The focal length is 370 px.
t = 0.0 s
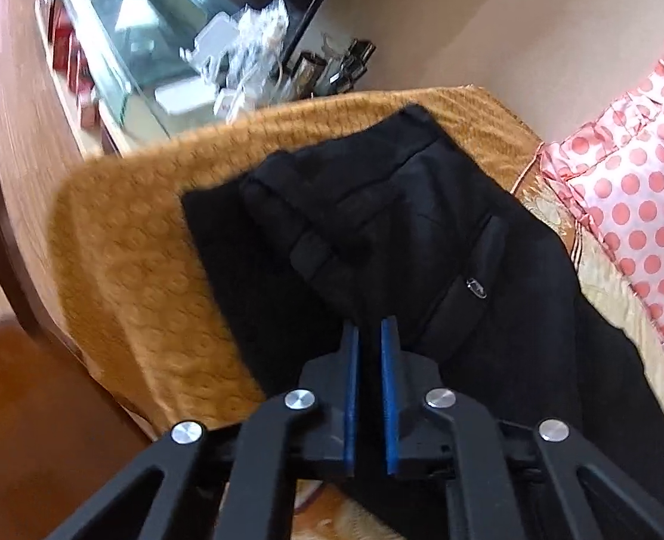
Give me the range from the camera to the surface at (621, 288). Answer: I'd estimate 37.2 centimeters.
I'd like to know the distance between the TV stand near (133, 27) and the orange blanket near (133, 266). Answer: That's roughly 83.4 centimeters.
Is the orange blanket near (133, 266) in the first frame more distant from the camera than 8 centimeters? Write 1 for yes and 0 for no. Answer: 1
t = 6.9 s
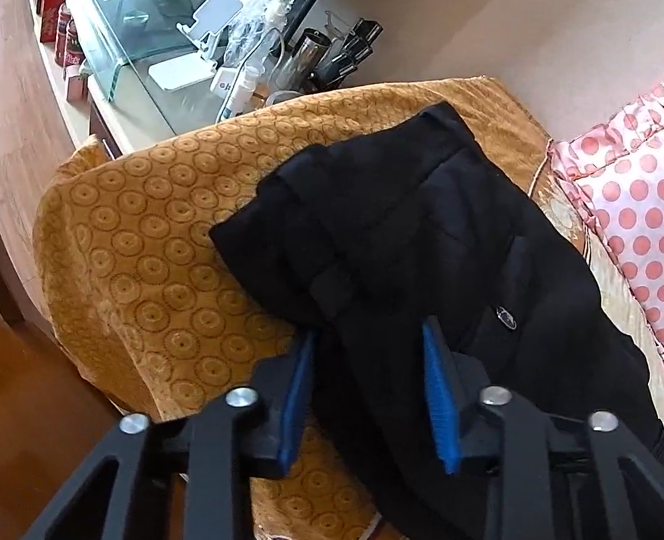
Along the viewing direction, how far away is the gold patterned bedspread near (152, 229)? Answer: Around 11.8 centimeters.
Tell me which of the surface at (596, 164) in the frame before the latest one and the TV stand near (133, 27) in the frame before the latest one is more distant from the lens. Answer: The TV stand near (133, 27) in the frame before the latest one is more distant.
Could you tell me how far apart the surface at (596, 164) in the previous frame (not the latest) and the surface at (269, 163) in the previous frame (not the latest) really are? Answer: 47.4 centimeters or so.
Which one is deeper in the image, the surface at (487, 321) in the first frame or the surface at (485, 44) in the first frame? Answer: The surface at (485, 44) in the first frame, I'd say.
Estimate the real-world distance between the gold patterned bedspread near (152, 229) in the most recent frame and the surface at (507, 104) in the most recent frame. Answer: My estimate is 47.5 centimeters.
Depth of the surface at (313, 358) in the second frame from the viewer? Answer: Depth: 11.0 centimeters.
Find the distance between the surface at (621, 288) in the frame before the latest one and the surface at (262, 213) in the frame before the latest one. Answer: Somewhere around 46.6 centimeters.
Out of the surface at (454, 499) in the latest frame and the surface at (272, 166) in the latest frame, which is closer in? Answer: The surface at (454, 499) in the latest frame is closer to the camera.
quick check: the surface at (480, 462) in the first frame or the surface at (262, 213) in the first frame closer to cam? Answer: The surface at (480, 462) in the first frame is closer to the camera.
